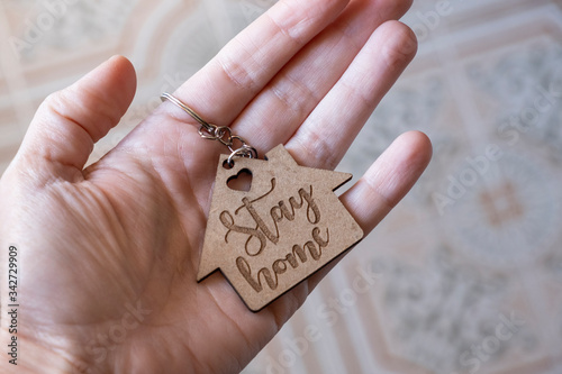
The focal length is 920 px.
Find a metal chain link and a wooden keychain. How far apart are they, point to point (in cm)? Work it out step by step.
Metal chain link: at (217, 133), depth ≈ 28.4 cm
Wooden keychain: at (269, 219), depth ≈ 27.3 cm
Difference across the image ≈ 3.1 cm
Depth difference = 28.4 − 27.3 = 1.1 cm
Straight-line distance = √(difference across the image² + depth difference²) = √(3.1² + 1.1²) = 3.3 cm
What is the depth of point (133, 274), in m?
0.256
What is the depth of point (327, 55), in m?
0.296
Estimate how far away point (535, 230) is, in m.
0.376
